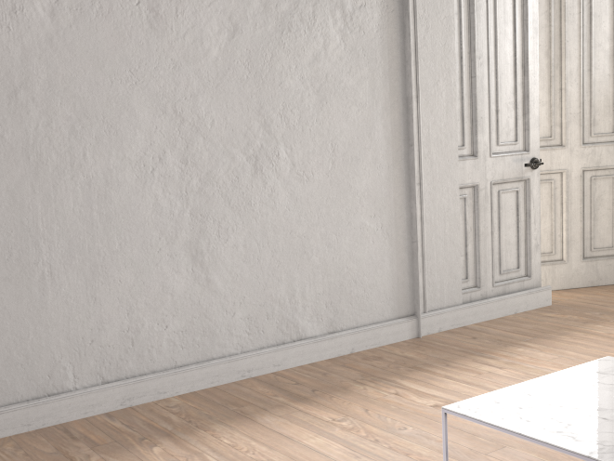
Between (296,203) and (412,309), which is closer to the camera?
(296,203)

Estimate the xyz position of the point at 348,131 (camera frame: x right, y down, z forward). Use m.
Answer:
(0.23, -0.56, 4.74)

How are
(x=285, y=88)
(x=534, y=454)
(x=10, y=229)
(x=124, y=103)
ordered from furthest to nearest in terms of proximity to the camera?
(x=285, y=88), (x=124, y=103), (x=10, y=229), (x=534, y=454)

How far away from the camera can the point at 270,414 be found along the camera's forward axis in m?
3.82

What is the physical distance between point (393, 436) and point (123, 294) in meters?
1.49

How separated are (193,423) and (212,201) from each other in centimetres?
116

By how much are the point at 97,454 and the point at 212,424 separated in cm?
56

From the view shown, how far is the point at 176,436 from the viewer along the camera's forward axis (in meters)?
3.59

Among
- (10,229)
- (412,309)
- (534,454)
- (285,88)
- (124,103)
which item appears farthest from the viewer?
(412,309)

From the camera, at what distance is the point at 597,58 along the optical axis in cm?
621

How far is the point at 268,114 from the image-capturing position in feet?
14.5

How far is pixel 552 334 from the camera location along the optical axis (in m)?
5.03

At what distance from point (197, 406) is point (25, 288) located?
100 centimetres

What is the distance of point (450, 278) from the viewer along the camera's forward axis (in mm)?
5281

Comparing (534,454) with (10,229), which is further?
(10,229)

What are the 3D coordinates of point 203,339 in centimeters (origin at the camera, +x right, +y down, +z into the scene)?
(-54, 57, 428)

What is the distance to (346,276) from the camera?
480 centimetres

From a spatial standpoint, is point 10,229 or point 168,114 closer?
point 10,229

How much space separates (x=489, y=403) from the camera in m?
2.65

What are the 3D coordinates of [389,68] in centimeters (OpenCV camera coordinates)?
(48, -94, 489)

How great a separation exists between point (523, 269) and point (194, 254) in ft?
8.40

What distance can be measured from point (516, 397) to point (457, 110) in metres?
2.90

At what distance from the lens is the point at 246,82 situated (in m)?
4.34
